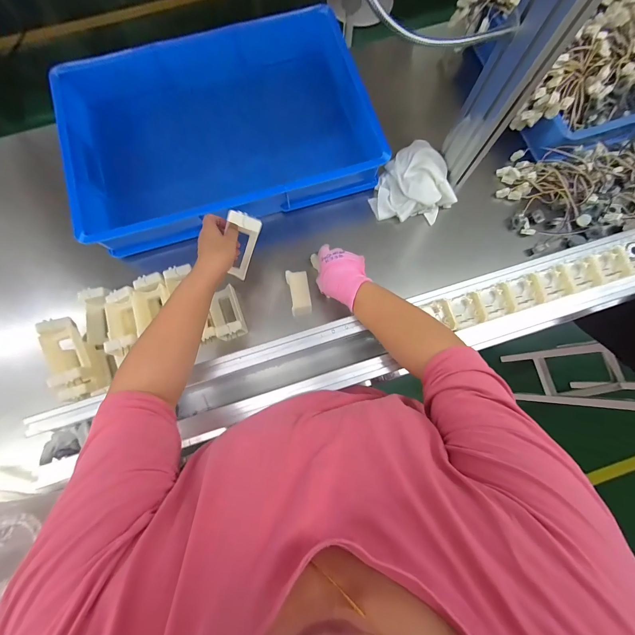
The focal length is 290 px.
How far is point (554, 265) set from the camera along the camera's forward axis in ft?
1.537

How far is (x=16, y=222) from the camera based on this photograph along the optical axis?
121.3cm

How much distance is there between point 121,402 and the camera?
1.049ft

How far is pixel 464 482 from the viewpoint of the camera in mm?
211

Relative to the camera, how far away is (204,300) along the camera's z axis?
0.418 metres

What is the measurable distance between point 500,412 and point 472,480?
0.073m

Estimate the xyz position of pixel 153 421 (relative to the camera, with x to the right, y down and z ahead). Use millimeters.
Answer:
(-171, 109, 305)

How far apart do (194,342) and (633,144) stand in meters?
0.992

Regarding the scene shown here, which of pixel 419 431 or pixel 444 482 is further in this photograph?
pixel 419 431

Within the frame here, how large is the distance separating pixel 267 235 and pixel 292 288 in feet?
0.581

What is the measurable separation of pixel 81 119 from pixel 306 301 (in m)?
0.610

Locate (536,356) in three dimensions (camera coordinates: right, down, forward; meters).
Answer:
(0.869, 0.154, 1.163)

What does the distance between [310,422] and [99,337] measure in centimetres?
51.3

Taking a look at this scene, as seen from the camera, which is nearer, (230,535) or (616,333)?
(230,535)

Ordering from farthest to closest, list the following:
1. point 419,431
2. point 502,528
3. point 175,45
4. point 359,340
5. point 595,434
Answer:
point 595,434, point 175,45, point 359,340, point 419,431, point 502,528

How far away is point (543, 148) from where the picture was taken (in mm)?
629

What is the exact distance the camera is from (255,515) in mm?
221

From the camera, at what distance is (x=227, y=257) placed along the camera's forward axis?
1.436ft

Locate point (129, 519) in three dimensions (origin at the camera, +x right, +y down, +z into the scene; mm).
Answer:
(-136, 146, 211)

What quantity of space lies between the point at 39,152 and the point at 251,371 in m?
1.300

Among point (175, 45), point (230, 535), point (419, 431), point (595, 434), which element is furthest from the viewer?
point (595, 434)

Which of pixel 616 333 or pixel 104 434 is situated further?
pixel 616 333

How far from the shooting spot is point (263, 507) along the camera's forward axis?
228 mm
